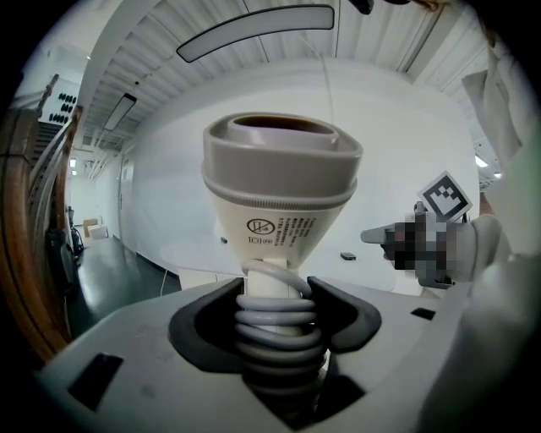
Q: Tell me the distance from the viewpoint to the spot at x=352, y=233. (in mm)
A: Approximately 801 mm
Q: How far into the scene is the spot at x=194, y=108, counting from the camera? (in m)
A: Approximately 1.078 m
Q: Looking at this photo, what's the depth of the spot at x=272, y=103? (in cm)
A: Approximately 87.4 cm
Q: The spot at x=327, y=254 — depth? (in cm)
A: Approximately 63.8 cm
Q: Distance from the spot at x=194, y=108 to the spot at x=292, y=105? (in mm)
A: Approximately 1140 mm
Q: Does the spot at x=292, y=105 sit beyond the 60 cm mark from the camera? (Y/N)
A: Y
